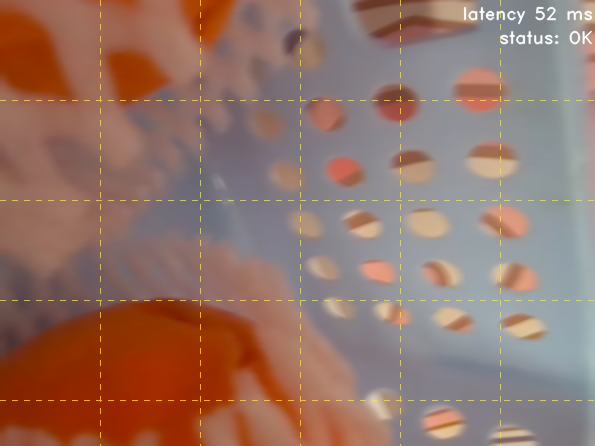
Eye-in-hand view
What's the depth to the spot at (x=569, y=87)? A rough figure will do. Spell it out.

five inches

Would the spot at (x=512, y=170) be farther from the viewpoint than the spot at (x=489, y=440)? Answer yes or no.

no

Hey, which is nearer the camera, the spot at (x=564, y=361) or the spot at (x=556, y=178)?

the spot at (x=556, y=178)

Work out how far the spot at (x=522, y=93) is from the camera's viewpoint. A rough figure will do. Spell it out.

five inches

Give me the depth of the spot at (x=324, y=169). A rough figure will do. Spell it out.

six inches

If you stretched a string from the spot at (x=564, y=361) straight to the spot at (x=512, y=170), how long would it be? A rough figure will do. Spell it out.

two inches

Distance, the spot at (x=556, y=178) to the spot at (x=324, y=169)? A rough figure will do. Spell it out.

two inches

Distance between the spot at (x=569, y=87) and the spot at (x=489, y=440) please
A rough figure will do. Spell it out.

three inches

